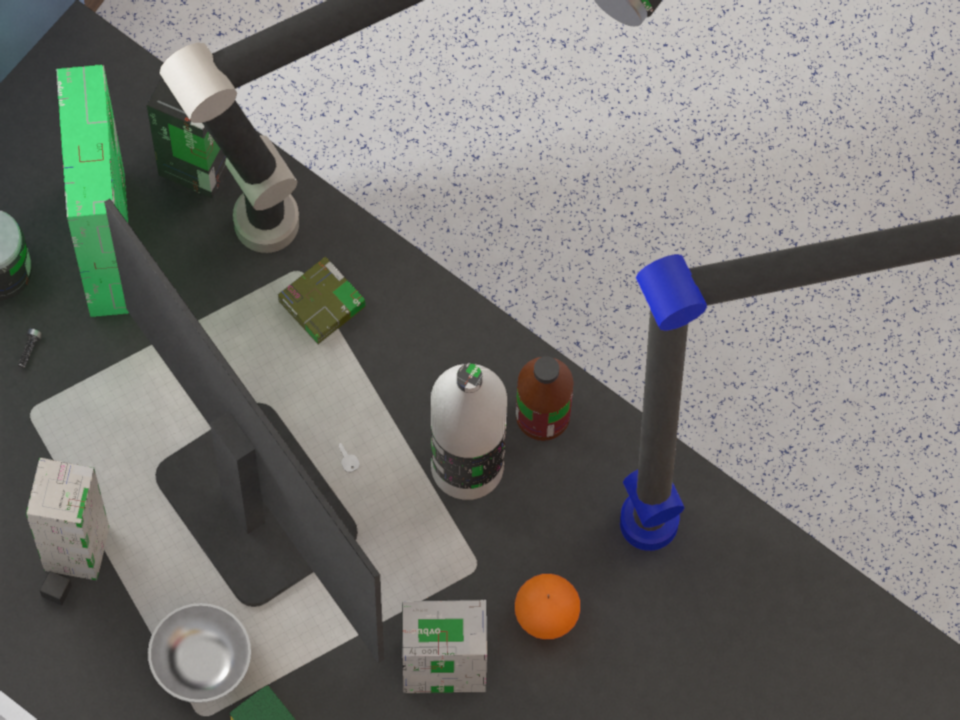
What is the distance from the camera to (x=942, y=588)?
534.2cm

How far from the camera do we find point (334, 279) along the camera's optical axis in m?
4.66

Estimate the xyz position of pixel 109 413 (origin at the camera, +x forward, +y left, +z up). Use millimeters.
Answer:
(4619, 451, -65)

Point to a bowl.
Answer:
[199, 653]

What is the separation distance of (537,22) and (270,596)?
1404 mm

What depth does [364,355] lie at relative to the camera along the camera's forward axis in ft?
15.25

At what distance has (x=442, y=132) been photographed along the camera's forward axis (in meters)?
5.58

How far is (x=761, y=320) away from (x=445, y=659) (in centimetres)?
126.4

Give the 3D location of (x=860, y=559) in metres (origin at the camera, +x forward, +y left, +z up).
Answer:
(5.355, -0.537, -0.281)

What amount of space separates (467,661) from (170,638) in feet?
1.23

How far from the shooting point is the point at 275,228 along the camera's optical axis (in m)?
4.67

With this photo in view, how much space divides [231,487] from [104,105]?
47.0 cm

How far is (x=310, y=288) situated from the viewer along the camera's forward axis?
15.261 ft

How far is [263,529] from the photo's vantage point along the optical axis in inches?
179.46

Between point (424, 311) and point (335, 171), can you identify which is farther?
point (335, 171)

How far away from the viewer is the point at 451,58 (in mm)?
5622

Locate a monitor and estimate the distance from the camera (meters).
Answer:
(245, 467), 4.343 meters

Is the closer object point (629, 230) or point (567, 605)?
point (567, 605)
